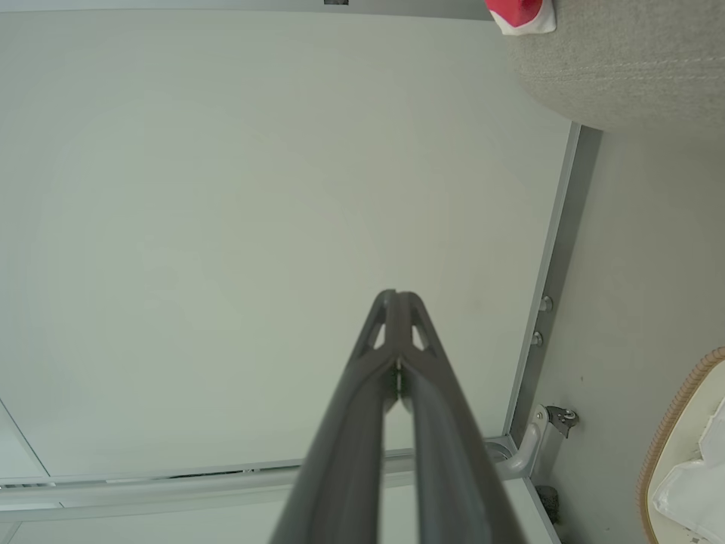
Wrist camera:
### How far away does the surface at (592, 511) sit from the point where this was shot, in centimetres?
71.2

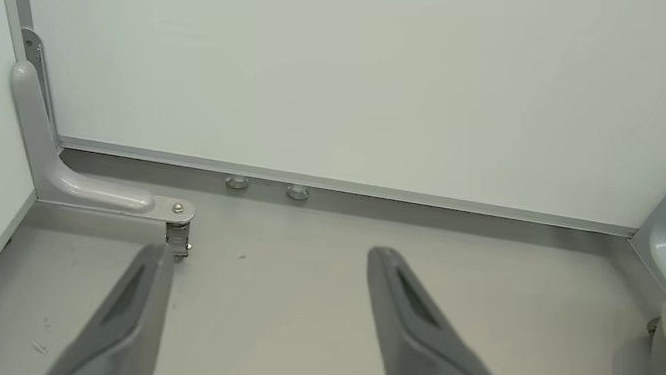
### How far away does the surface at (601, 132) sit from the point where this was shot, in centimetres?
74.5

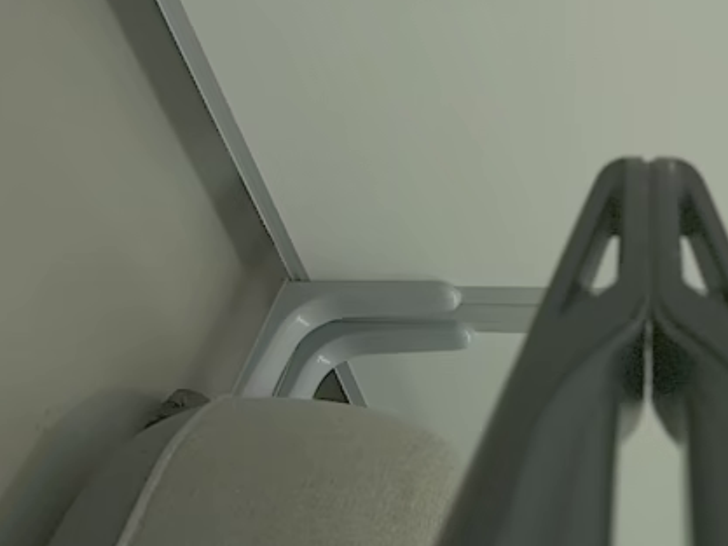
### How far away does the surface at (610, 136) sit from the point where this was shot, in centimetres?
67.8

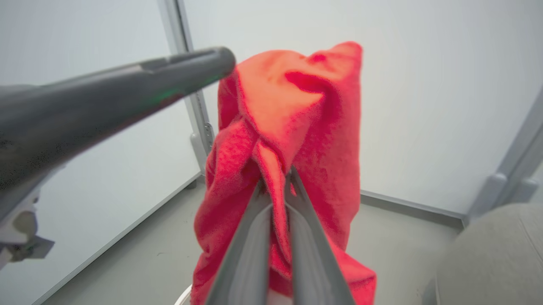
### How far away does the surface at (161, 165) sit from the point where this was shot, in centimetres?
69.0

